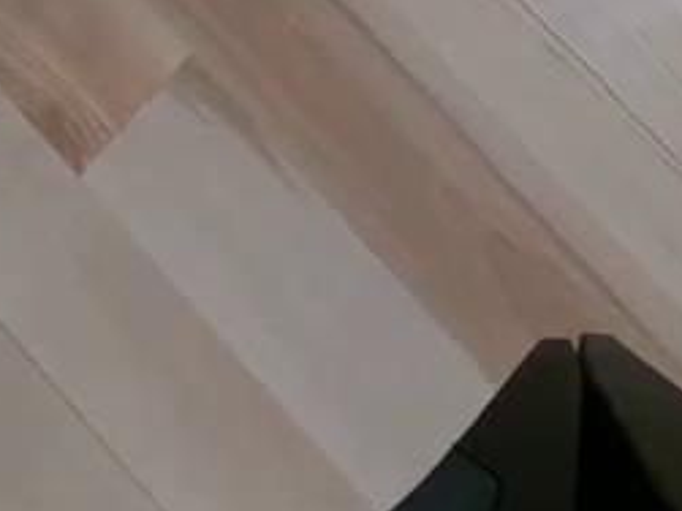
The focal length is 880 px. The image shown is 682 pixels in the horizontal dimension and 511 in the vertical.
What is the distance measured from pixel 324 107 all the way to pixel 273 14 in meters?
0.025

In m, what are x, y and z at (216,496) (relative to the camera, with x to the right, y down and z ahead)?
(-0.030, 0.060, 0.232)

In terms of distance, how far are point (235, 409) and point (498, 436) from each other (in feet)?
0.519

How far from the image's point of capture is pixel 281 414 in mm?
224

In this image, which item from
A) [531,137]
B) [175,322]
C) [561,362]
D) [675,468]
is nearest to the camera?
[675,468]

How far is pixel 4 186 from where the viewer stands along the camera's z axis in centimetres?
24.3

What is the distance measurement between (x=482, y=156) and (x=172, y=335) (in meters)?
0.090

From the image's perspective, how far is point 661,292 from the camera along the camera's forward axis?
190 millimetres

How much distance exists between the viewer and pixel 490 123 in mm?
199

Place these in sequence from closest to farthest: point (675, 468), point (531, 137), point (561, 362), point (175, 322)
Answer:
point (675, 468) → point (561, 362) → point (531, 137) → point (175, 322)

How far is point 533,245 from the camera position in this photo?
0.198m

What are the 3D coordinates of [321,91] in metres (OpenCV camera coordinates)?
(-0.004, -0.039, 0.211)

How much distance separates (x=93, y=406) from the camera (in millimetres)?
241

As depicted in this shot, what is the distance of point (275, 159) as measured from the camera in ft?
0.712

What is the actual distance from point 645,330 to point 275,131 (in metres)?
0.099

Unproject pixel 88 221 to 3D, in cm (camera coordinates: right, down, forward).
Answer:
(-6.2, -0.9, 23.6)

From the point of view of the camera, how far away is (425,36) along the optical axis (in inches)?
7.94

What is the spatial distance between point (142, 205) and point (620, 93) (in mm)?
120

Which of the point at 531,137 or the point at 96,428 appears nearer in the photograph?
the point at 531,137

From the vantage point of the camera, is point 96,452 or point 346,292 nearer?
point 346,292

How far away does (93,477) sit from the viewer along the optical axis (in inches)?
9.58

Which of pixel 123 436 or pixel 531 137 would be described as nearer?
pixel 531 137

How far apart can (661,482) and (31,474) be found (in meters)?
0.215
